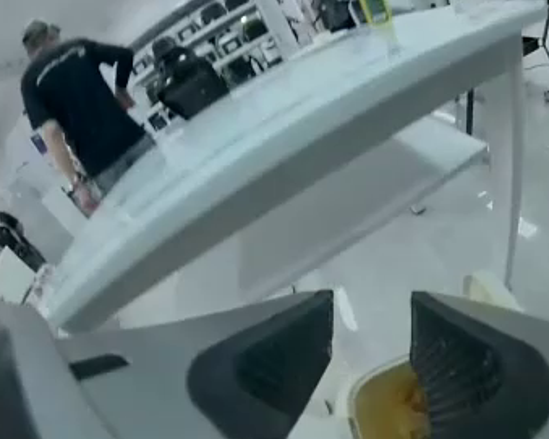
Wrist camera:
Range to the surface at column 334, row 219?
39.8 cm
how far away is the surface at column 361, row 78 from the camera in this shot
16.4 cm
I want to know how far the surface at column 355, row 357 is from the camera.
80.6 cm
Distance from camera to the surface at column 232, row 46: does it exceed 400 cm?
nope
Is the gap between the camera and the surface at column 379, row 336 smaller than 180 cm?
yep
